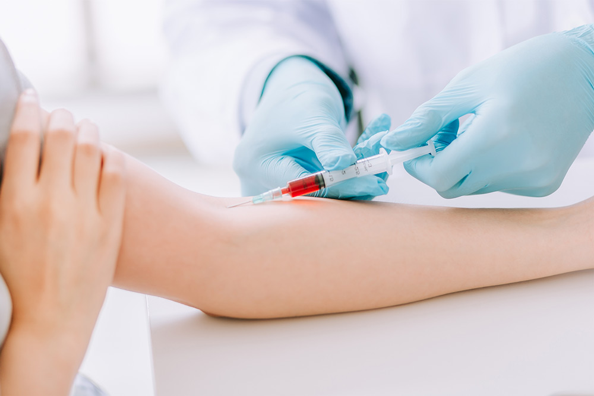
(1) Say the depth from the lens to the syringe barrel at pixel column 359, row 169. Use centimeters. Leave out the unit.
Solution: 44.7
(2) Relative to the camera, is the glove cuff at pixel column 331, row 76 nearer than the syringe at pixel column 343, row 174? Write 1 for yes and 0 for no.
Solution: 0
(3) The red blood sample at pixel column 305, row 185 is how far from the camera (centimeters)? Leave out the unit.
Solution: 44.6
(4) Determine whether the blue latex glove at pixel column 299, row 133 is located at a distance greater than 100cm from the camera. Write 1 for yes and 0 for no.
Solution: 0
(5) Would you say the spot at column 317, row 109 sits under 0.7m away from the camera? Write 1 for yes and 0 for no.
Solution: 1
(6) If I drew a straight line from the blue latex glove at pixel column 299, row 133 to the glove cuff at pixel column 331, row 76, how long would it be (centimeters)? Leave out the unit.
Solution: 14.8
